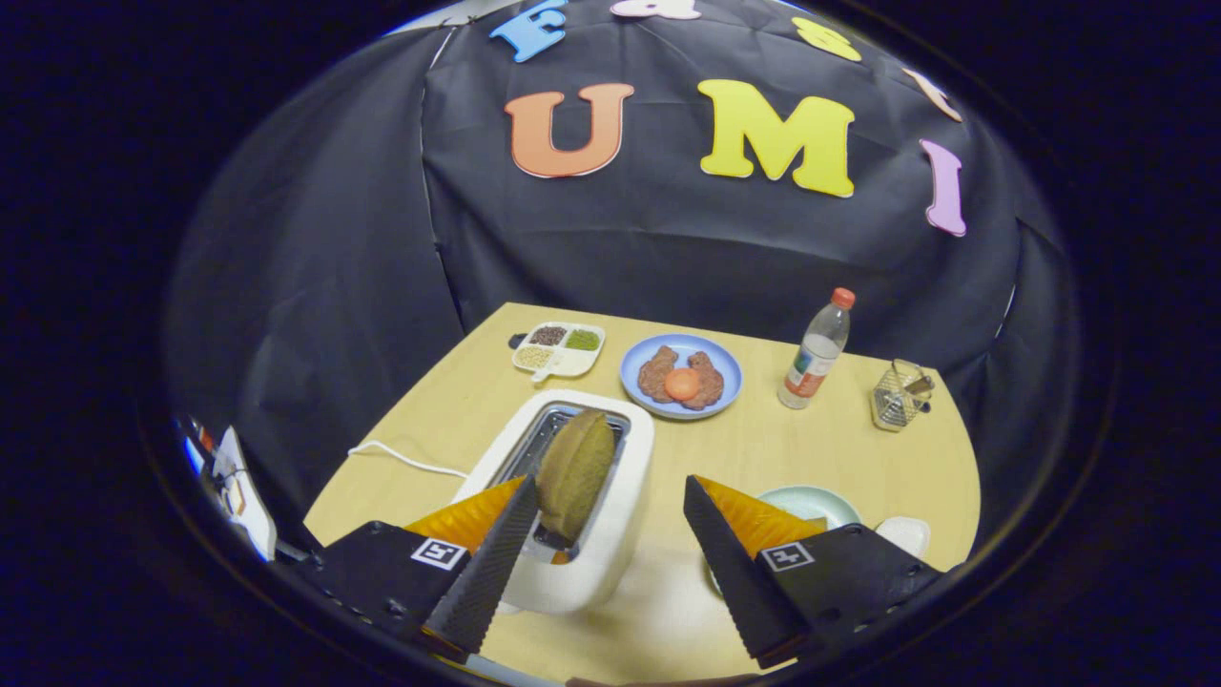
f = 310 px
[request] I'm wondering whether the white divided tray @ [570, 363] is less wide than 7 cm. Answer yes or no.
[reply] No.
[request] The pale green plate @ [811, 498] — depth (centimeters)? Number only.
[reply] 28.1
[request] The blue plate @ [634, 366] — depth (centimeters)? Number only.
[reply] 51.6
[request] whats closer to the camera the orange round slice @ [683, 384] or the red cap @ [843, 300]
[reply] red cap
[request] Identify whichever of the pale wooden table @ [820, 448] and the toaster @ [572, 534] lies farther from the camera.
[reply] pale wooden table
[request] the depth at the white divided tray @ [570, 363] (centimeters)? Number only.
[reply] 51.9
